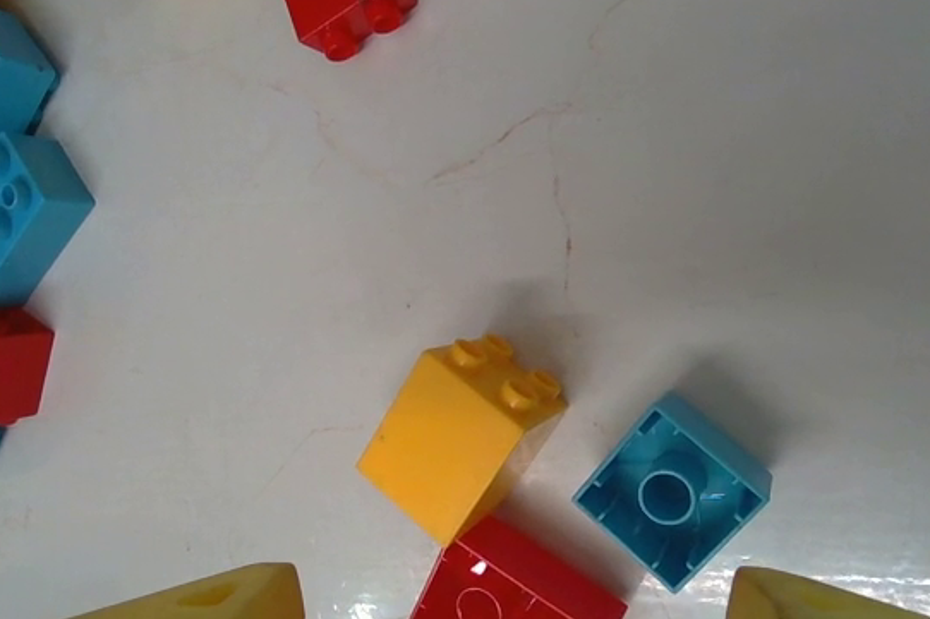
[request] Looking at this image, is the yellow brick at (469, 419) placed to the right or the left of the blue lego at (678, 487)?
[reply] left
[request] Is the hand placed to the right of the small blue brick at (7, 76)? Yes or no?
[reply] yes
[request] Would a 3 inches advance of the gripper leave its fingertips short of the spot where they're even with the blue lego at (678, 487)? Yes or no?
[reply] no
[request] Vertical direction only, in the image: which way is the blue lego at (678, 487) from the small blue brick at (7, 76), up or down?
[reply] down
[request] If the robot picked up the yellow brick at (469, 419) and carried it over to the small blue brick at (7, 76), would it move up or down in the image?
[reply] up
